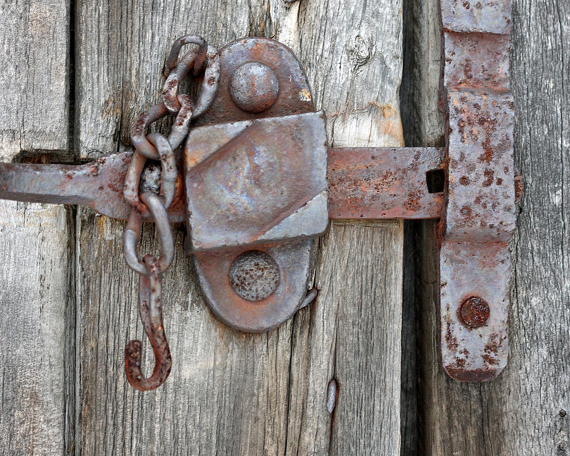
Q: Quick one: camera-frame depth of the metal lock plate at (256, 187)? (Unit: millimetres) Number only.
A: 435
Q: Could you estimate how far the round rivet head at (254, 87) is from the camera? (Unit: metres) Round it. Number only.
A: 0.44
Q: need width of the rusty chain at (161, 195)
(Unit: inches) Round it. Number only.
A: 1
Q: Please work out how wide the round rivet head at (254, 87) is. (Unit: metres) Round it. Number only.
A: 0.03
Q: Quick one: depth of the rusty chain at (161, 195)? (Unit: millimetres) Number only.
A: 412
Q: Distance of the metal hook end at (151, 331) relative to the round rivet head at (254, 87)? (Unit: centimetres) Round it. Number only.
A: 15
